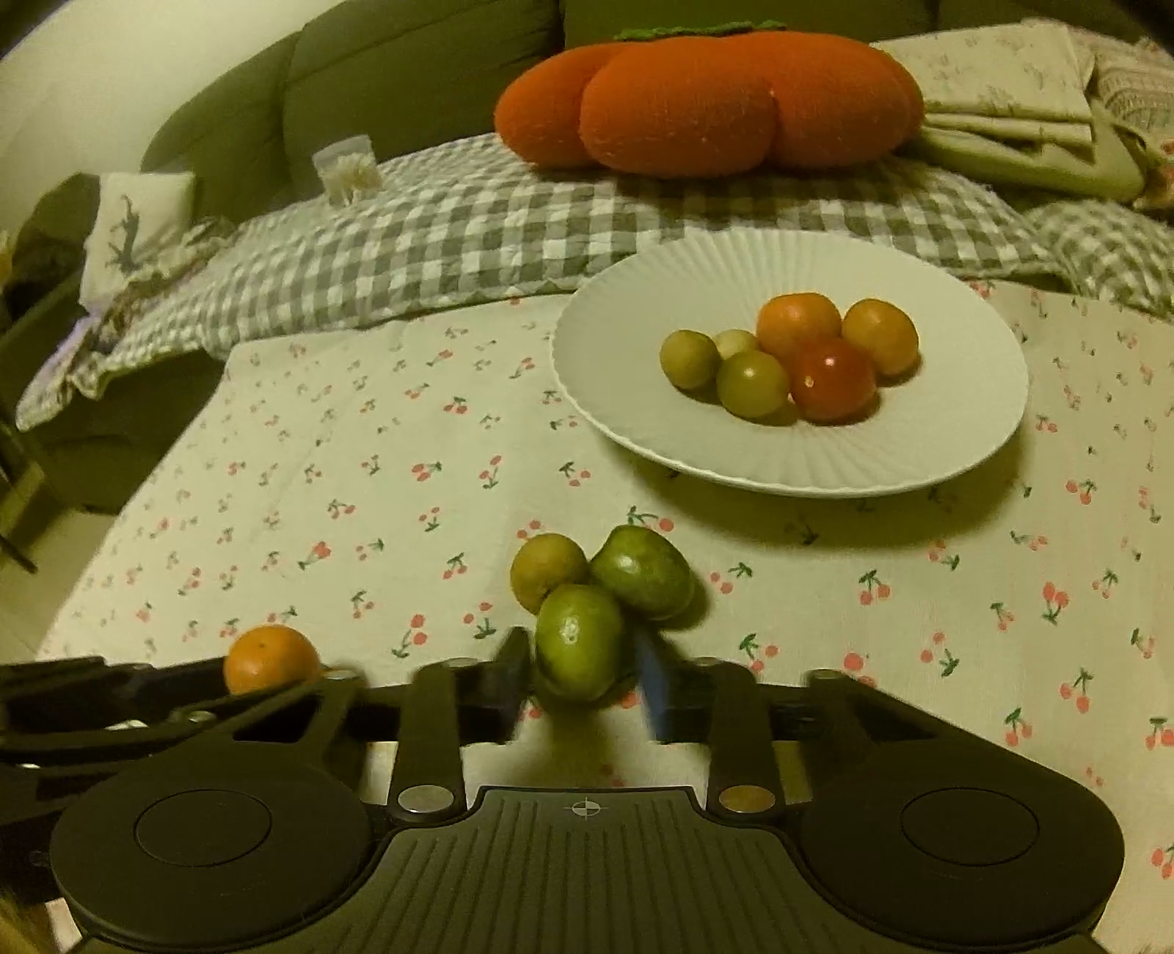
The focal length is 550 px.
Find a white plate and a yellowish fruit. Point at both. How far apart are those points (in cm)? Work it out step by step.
White plate: pixel (954, 441), depth ≈ 15.9 cm
Yellowish fruit: pixel (547, 571), depth ≈ 17.0 cm
Difference in the image plane ≈ 14.7 cm
Depth difference = 17.0 - 15.9 = 1.1 cm
Straight-line distance = √(difference in the image plane² + depth difference²) = √(14.7² + 1.1²) = 14.7 cm
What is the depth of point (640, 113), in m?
0.270
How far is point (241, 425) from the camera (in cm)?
33.4
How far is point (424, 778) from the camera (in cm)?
6.2
